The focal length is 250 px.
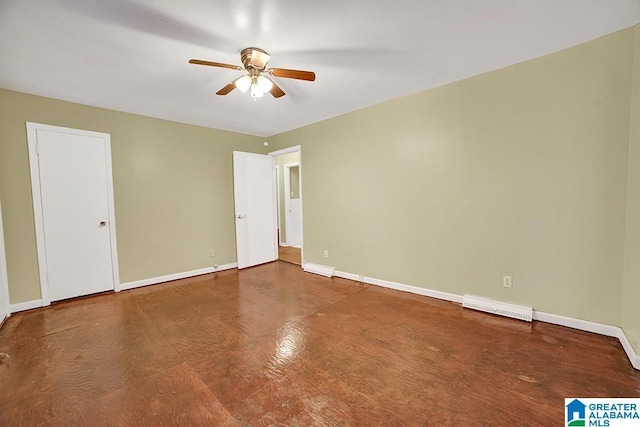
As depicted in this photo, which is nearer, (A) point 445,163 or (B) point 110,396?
(B) point 110,396

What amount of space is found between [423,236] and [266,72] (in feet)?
8.43

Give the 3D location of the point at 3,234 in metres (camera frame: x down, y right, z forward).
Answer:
(0.23, -3.52, 2.81)

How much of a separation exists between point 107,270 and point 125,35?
302 centimetres

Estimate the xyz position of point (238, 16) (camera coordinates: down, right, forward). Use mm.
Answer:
(-1402, -580, 1795)

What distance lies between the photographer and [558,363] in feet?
6.09

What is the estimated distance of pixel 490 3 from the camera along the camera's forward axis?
172 centimetres

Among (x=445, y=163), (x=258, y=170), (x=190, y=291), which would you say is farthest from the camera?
(x=258, y=170)

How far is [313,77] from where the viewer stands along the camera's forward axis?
2088 mm

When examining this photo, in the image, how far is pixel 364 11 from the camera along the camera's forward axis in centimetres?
176

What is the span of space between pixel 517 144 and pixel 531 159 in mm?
195

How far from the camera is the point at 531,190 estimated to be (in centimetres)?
246

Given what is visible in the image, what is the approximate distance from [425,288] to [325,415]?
2.20 m

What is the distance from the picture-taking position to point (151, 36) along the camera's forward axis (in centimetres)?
197

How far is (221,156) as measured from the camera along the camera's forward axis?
455 centimetres

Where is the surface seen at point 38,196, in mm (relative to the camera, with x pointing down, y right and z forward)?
(-202, -3350, 3002)

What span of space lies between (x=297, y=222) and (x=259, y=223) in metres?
1.92

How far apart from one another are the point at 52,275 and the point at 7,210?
0.88m

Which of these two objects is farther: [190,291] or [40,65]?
[190,291]

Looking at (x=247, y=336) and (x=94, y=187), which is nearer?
(x=247, y=336)

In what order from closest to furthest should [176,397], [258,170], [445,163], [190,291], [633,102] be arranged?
[176,397]
[633,102]
[445,163]
[190,291]
[258,170]

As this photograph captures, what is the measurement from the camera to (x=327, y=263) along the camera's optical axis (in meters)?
4.29

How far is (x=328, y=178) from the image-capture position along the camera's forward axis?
419 centimetres
